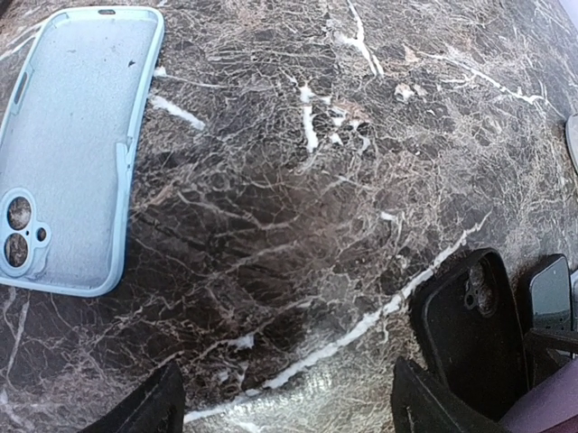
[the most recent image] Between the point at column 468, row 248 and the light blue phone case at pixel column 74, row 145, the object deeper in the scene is the point at column 468, row 248.
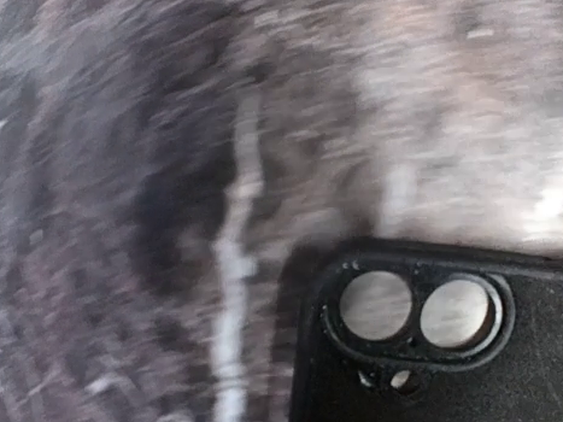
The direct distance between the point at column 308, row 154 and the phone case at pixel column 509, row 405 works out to 7 centimetres.
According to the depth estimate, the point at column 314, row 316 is 9 centimetres from the camera.
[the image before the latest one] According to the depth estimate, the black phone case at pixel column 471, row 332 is 16 centimetres from the camera.
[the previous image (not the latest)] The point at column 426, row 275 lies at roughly 16 centimetres from the camera.
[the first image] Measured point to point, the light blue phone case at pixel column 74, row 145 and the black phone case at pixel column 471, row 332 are 24 centimetres apart.
